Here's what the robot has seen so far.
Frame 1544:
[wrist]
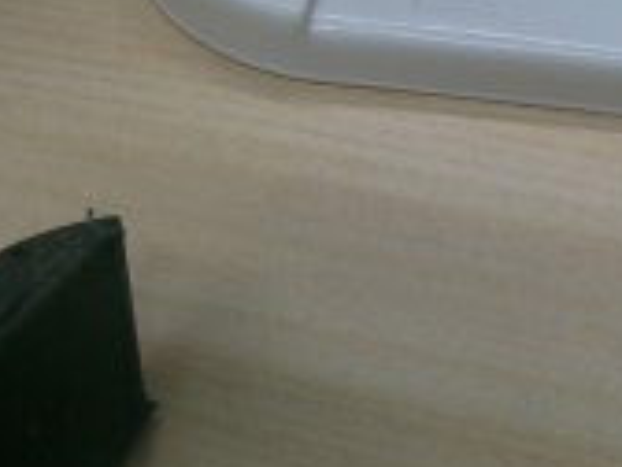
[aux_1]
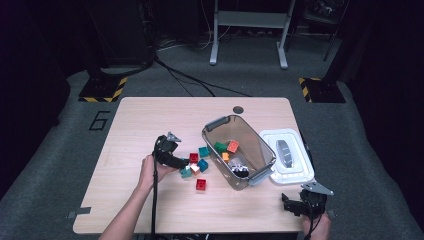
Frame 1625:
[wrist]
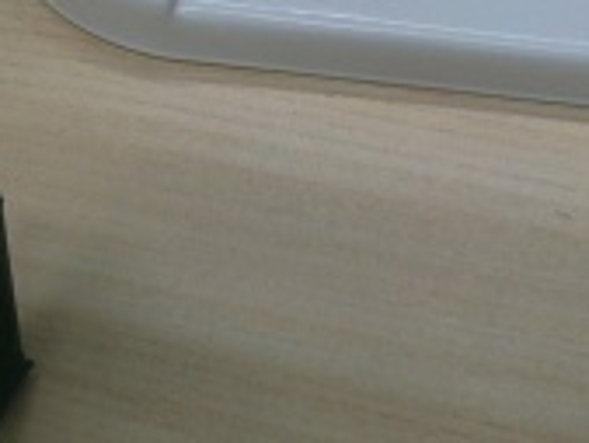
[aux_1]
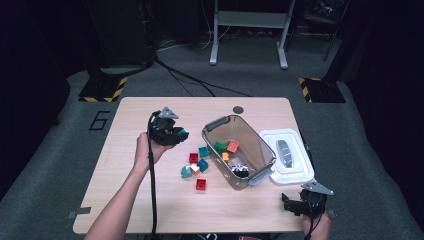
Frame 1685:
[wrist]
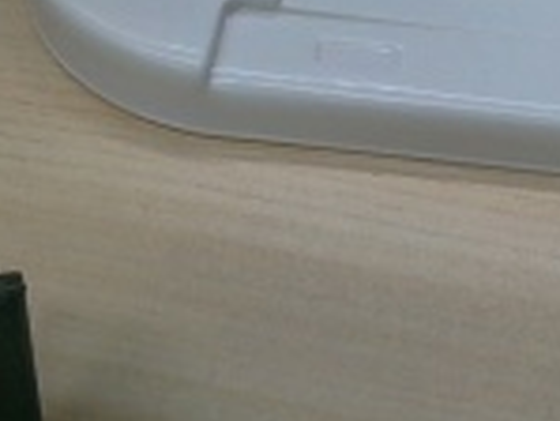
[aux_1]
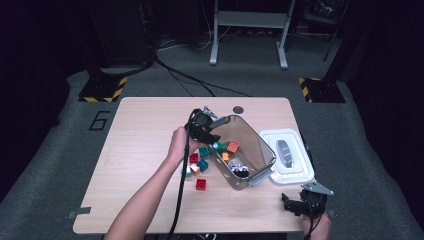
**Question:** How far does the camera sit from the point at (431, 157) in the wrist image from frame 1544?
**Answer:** 10.9 cm

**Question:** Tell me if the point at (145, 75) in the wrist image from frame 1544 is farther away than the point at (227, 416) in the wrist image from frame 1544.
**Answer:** yes

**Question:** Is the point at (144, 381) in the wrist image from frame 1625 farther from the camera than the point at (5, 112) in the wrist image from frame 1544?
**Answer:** no

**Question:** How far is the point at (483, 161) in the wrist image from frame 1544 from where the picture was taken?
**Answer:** 10.7 cm

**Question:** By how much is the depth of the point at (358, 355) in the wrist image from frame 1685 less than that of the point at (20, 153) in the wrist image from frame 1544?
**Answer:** 2.0 cm

